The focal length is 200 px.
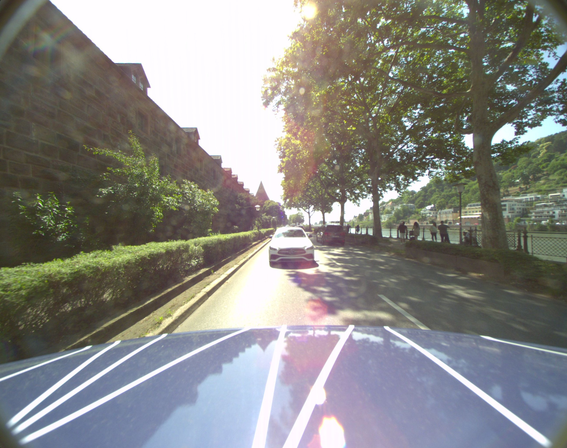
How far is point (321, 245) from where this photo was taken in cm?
1611

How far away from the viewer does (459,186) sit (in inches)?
432

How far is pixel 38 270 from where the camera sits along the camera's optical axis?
6332 mm

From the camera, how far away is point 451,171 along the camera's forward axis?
1735cm

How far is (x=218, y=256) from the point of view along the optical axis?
708 cm

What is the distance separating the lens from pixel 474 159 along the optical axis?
8144mm

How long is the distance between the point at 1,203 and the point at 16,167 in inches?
72.2

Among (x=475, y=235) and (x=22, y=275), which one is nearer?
(x=22, y=275)

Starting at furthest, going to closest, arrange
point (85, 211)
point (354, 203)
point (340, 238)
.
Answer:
point (354, 203)
point (340, 238)
point (85, 211)

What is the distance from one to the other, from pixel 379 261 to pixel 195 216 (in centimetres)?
1141

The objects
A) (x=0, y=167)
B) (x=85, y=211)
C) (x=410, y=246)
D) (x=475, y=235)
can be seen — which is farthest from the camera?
(x=475, y=235)

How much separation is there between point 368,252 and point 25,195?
48.4ft

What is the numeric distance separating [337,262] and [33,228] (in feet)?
31.5

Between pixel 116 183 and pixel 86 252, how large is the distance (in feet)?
15.9

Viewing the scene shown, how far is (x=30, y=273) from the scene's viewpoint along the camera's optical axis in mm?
5327

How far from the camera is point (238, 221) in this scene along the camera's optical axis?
29782 millimetres

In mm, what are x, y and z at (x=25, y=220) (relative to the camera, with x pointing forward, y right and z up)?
(5069, -6588, 153)

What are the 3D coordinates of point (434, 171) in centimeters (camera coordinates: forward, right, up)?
(1989, 1502, 543)

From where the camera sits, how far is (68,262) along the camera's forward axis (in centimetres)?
570

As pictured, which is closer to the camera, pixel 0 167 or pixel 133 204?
pixel 0 167

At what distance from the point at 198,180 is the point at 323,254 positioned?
45.5 feet

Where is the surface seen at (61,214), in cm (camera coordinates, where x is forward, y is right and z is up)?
(575, -643, 34)

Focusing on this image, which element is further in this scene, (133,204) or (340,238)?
(340,238)
